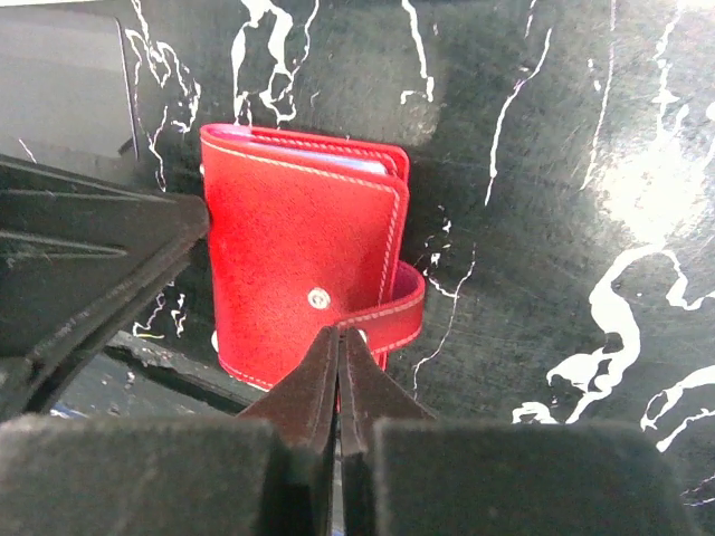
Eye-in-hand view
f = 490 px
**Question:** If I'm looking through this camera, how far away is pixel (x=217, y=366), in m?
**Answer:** 0.244

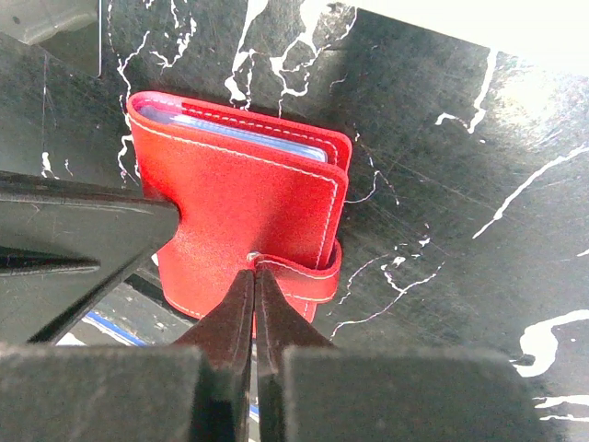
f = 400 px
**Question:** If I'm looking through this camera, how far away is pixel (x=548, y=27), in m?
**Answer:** 0.093

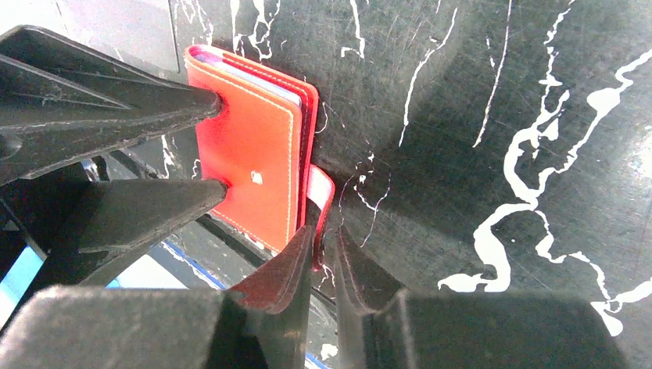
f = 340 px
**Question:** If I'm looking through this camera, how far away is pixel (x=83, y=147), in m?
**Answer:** 0.123

